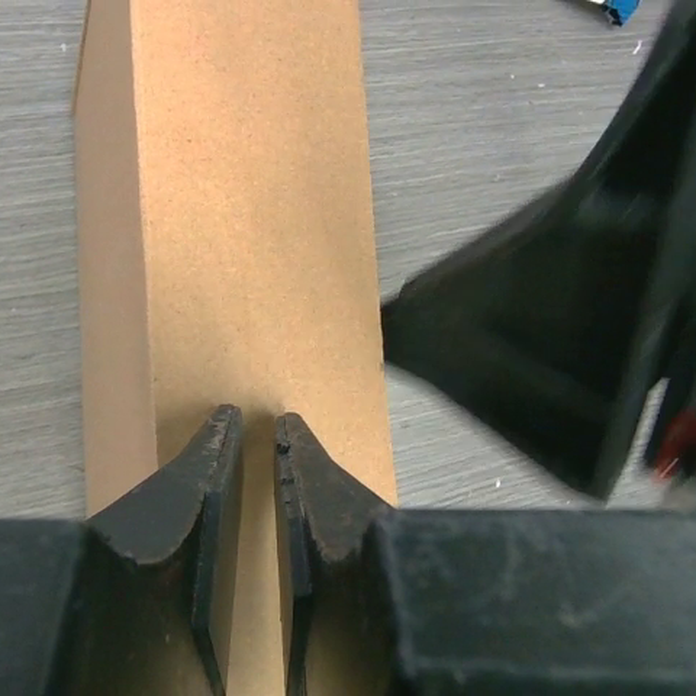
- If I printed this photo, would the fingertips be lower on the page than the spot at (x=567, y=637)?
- no
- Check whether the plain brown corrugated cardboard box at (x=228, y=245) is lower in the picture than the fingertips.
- no
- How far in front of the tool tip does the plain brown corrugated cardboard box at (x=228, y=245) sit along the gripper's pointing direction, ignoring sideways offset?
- 37 mm
